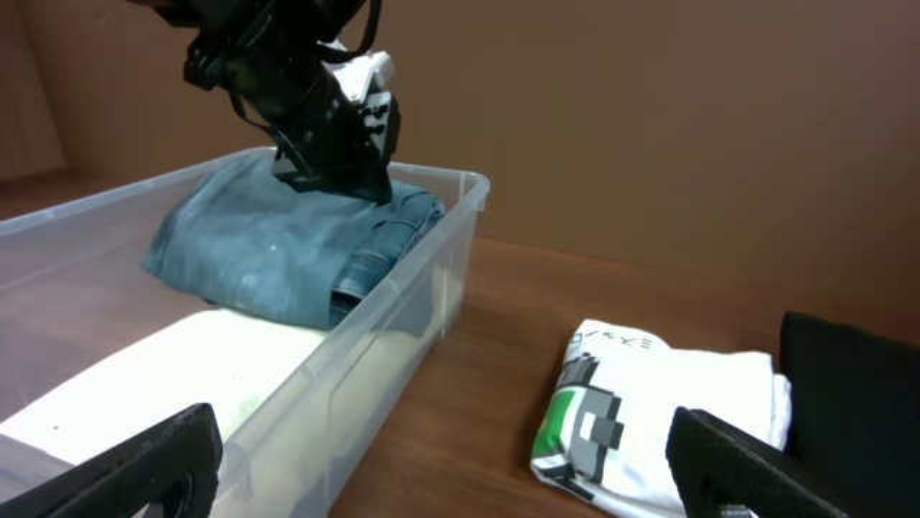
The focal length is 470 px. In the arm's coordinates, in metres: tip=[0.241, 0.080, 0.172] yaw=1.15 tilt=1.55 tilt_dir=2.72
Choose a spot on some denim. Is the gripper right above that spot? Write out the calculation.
Denim: at (279, 252)
Going straight down, the gripper lands: below the image
Offset right in the image ~ -0.136 m
Offset up in the image ~ 0.263 m
Image right, in the arm's axes = (cos(yaw), sin(yaw)) = (cos(1.15), sin(1.15)) = (0.408, 0.913)
Image up, in the arm's axes = (-sin(yaw), cos(yaw)) = (-0.913, 0.408)
Move = offset right * image right + offset up * image up = -0.136 * (0.408, 0.913) + 0.263 * (-0.913, 0.408) = (-0.296, -0.017) m
Target = tip + move = (0.241, 0.080) + (-0.296, -0.017) = (-0.055, 0.063) m
Length of the move = sqrt((-0.296)**2 + (-0.017)**2) = 0.296 m
Lined up (within 0.02 m)? 0.296 >= 0.02, so no
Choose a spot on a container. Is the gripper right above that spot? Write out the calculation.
Container: at (75, 279)
Going straight down, the gripper lands: below the image
Offset right in the image ~ -0.281 m
Offset up in the image ~ 0.232 m
Image right, in the arm's axes = (cos(yaw), sin(yaw)) = (cos(1.15), sin(1.15)) = (0.408, 0.913)
Image up, in the arm's axes = (-sin(yaw), cos(yaw)) = (-0.913, 0.408)
Move = offset right * image right + offset up * image up = -0.281 * (0.408, 0.913) + 0.232 * (-0.913, 0.408) = (-0.326, -0.162) m
Target = tip + move = (0.241, 0.080) + (-0.326, -0.162) = (-0.085, -0.082) m
Length of the move = sqrt((-0.326)**2 + (-0.162)**2) = 0.364 m
Lined up (within 0.02 m)? 0.364 >= 0.02, so no
